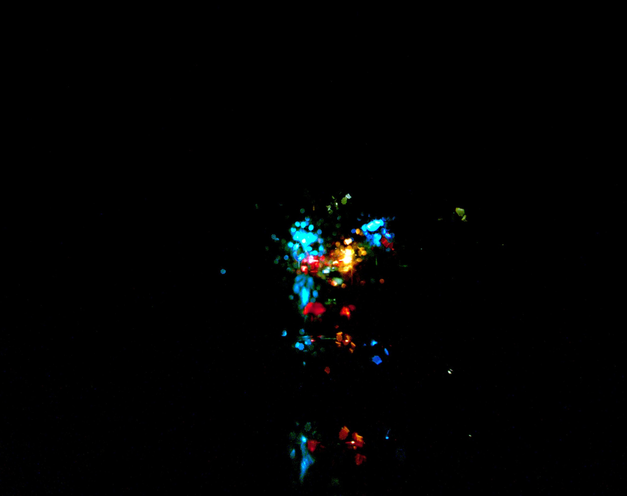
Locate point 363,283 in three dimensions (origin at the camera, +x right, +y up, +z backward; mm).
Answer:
(1803, -1447, -9207)

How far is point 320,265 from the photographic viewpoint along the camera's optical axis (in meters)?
9.28

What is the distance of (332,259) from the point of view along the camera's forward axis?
9270 mm

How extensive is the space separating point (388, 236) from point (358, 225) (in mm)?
9580

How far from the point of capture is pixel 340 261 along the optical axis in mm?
9240

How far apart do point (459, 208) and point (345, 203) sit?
35.6 meters

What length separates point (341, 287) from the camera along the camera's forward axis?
29.8ft

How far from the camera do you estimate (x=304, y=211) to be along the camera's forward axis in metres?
42.4

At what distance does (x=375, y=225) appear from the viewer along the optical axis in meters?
40.2

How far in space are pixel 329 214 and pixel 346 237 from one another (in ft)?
16.3

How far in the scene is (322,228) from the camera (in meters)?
41.8

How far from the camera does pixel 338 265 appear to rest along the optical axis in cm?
917

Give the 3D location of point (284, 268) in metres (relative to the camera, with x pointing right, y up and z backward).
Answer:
(-2.52, -1.66, -17.83)

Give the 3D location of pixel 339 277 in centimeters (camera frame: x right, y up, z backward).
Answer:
(85, -118, -917)

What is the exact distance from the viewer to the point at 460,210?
6.53 m
